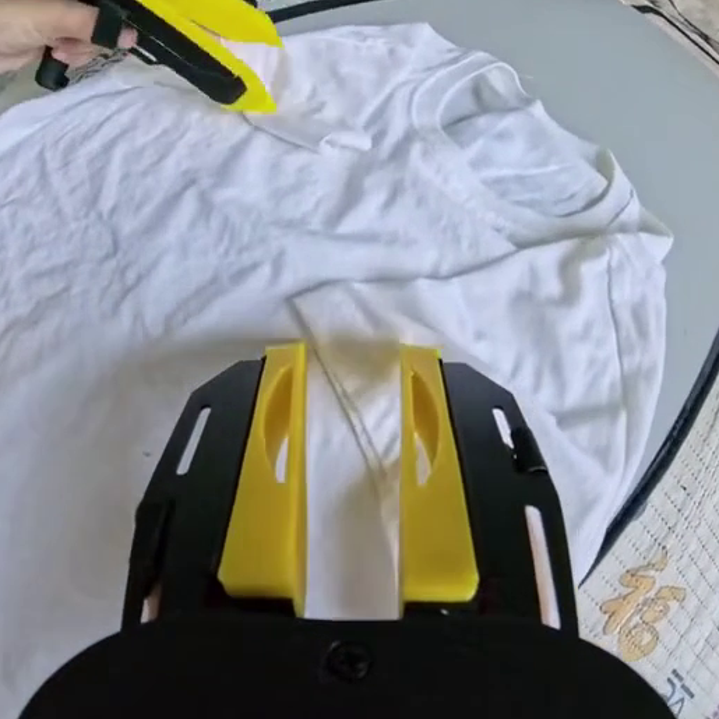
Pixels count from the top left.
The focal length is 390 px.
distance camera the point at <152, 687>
about 3.8 cm
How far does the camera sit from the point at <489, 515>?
about 6.9 cm
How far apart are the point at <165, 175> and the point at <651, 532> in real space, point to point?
about 40.2 cm
